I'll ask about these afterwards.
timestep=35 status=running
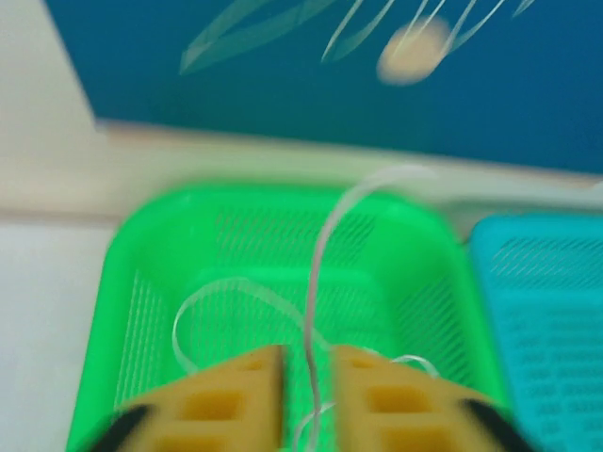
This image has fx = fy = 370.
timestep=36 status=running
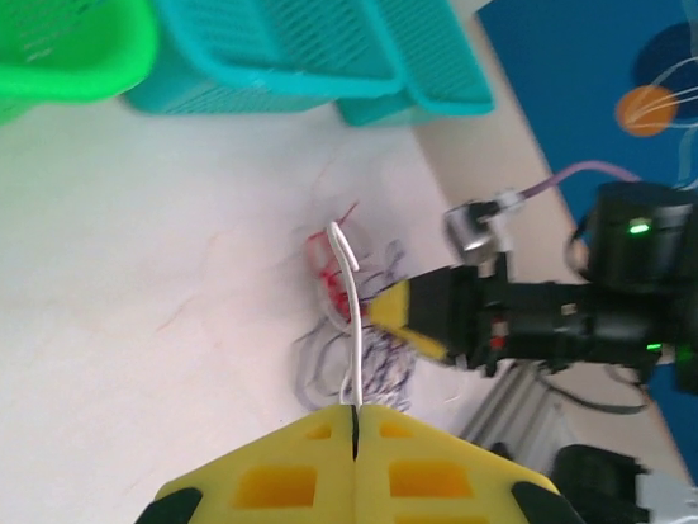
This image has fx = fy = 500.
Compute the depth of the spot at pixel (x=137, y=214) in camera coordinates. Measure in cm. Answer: 32.6 centimetres
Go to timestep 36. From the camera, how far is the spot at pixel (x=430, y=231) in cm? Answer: 62.8 centimetres
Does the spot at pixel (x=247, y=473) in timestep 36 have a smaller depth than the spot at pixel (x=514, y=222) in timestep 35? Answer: yes
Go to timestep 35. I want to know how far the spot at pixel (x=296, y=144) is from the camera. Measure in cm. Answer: 27.1 centimetres
